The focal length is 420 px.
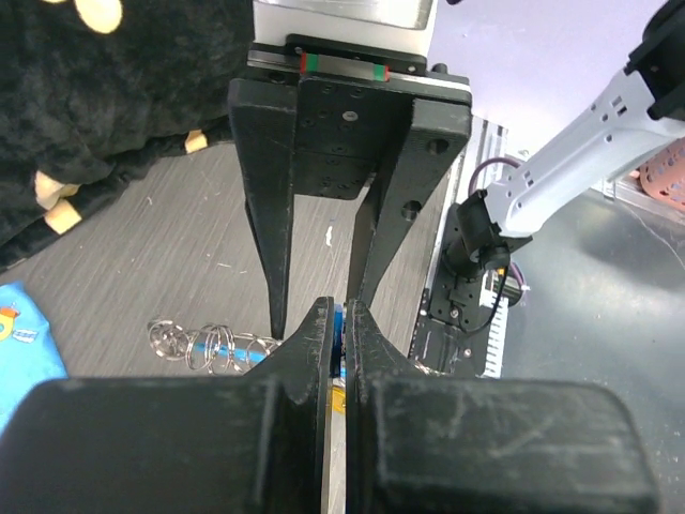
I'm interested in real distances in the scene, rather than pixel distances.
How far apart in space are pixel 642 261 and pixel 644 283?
4.2 cm

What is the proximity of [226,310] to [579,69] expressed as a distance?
2.136ft

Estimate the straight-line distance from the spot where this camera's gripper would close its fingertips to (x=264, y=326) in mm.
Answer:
397

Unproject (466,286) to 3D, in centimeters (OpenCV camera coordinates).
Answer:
(17.6, 4.0, 60.2)

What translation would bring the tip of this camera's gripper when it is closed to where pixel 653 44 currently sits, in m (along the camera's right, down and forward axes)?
(0.239, -0.180, 0.167)

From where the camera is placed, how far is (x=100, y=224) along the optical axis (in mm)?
537

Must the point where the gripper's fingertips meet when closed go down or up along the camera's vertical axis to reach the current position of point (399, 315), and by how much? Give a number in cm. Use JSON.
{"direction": "down", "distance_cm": 6.0}

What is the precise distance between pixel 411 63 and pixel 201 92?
0.46 meters

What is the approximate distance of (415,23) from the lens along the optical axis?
0.10 metres

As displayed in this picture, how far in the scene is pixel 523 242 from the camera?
1.634 ft

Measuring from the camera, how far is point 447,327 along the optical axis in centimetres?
58.1

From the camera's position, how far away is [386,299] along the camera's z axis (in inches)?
22.89

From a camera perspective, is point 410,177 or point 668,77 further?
point 668,77

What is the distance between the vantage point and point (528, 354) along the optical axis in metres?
0.59

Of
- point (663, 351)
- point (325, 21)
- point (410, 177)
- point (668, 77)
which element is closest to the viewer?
point (325, 21)

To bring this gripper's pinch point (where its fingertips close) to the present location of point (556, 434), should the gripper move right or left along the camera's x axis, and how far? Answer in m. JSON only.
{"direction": "right", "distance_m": 0.018}

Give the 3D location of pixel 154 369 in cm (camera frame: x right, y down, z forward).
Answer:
(-21.6, 12.8, 47.9)

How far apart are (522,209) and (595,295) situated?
0.32m

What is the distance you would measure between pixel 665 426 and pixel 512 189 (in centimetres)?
43.5

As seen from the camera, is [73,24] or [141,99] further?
[141,99]

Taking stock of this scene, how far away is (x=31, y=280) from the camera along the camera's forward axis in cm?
49.1

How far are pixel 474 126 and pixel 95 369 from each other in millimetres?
703

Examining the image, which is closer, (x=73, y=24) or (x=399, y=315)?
(x=73, y=24)

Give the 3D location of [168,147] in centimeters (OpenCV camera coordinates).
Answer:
(-24.5, -15.6, 58.6)

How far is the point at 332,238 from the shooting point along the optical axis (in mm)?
604

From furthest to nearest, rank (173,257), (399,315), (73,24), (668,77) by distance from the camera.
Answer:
(399,315)
(173,257)
(73,24)
(668,77)

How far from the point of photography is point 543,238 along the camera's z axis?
68.8cm
